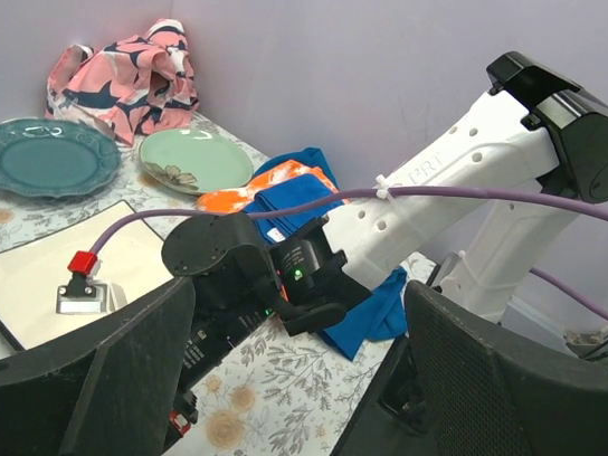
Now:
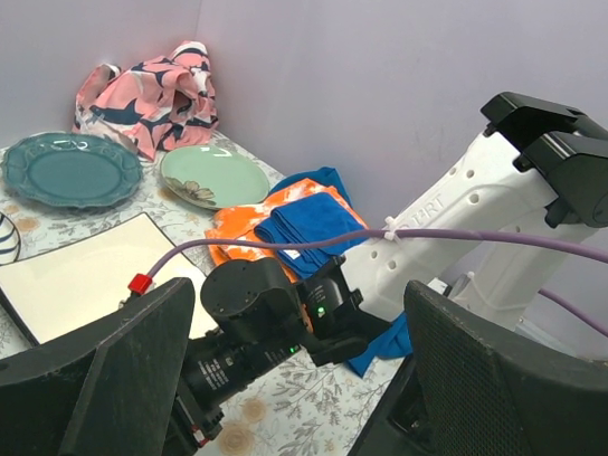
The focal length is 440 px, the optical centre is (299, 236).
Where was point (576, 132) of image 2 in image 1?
moved
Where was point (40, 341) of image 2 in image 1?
[20, 339]
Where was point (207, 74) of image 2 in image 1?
[184, 53]
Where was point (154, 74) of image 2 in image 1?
[129, 54]
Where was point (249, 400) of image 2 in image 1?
[238, 389]
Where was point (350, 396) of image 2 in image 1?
[340, 380]
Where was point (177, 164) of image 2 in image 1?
[156, 149]
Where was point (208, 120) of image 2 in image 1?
[187, 101]
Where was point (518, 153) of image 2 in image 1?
moved
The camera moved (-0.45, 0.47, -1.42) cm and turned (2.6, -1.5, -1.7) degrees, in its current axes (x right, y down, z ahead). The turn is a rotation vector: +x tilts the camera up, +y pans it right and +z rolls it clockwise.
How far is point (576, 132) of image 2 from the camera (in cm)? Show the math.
In image 1: it moved, so can't triangulate
Estimated depth ≈ 34.3 cm
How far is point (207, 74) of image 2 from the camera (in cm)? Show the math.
In image 1: (184, 53)
Lens distortion: small
Corrected for the turn = (184, 53) rotated by (-2.6, 1.5, 1.7) degrees = (203, 74)
Disparity in x = 203 − 207 = -4 px, too small to triangulate
Estimated depth ≈ 87.4 cm
